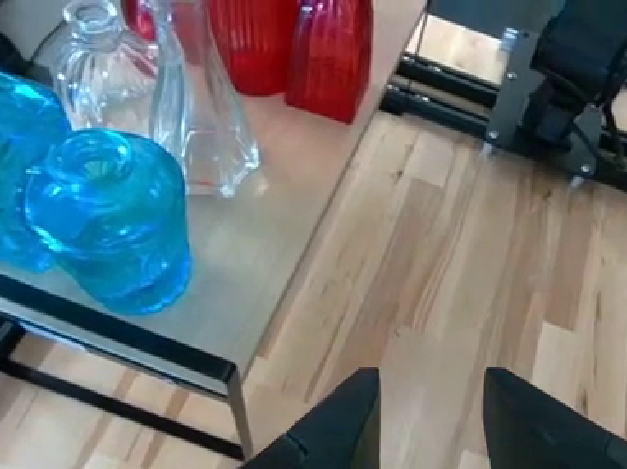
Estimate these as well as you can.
From the camera's view, does the red vase at pixel (334, 27) add to the count of things on the gripper's right side? Return JSON.
Answer: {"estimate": "no"}
If the camera image is displayed rotated a half-turn, which side, left or right, would the red vase at pixel (334, 27) be on relative to the blue vase at pixel (104, 199)? Return JSON.
Answer: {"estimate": "left"}
